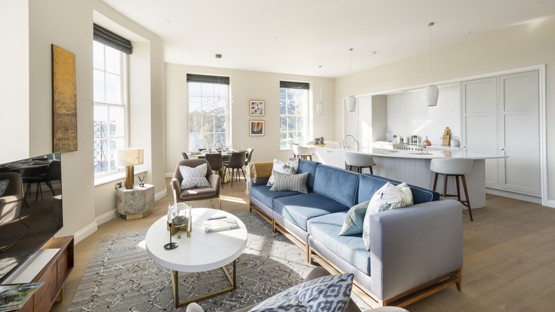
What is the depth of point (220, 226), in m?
2.463
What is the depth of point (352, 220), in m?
2.146
